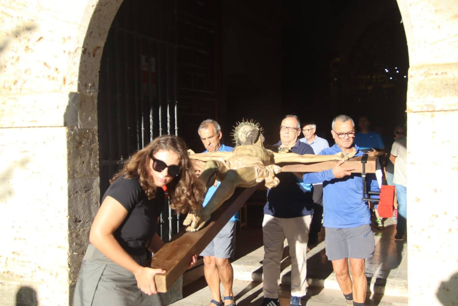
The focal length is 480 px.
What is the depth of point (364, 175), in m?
3.520
